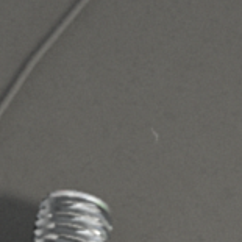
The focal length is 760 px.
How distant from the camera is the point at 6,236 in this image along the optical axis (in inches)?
10.69

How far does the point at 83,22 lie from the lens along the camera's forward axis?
336mm

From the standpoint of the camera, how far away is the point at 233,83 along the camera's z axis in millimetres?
326

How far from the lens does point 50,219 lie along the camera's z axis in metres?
0.24

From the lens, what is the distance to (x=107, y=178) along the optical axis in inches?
11.46

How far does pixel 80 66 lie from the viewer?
322 millimetres

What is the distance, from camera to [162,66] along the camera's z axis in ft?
1.07
